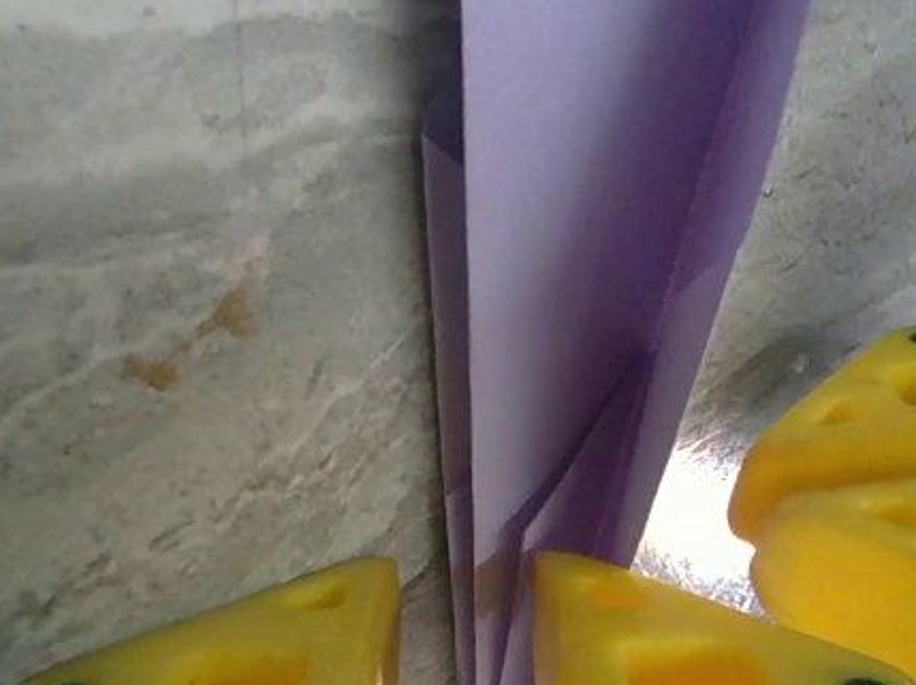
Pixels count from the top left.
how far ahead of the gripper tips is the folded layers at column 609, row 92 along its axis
Approximately 0.9 in
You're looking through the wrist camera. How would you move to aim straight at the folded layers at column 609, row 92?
Right 0.6 in, up 2.0 in
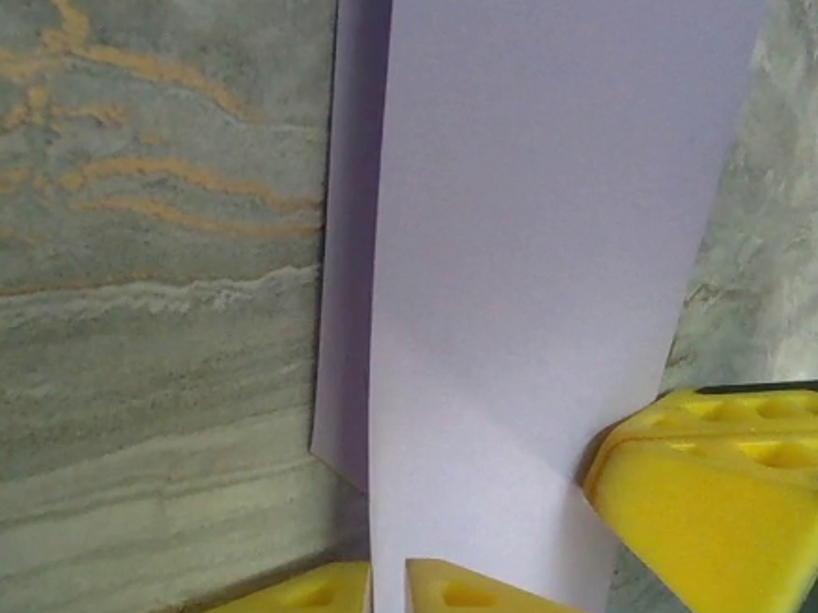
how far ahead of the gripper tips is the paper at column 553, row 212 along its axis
Approximately 1.4 in
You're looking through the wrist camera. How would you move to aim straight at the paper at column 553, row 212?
Right 1.0 in, up 1.6 in
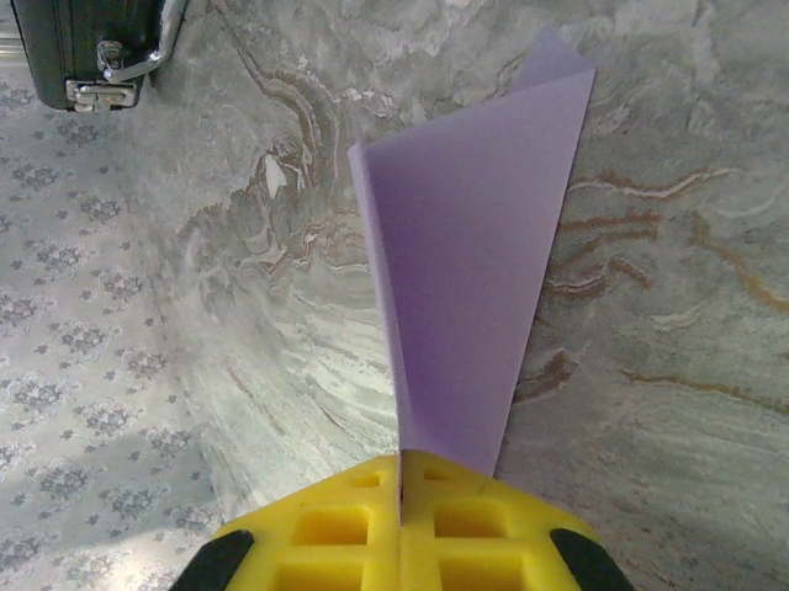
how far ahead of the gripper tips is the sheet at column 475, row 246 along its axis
Approximately 1.5 in
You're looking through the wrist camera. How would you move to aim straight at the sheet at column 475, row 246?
Right 0.7 in, up 1.4 in
